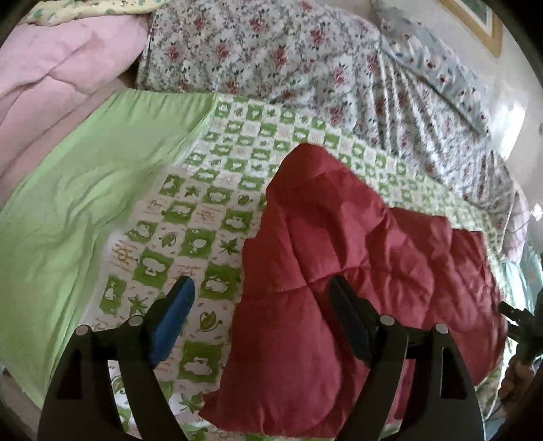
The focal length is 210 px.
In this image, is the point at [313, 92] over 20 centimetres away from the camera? yes
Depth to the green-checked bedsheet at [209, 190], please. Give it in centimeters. The camera is 32.8 centimetres from the green-checked bedsheet at [209, 190].
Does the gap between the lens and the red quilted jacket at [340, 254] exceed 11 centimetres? yes
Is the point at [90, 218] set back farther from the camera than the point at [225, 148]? no
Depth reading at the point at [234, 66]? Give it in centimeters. Looks like 41.8 centimetres.
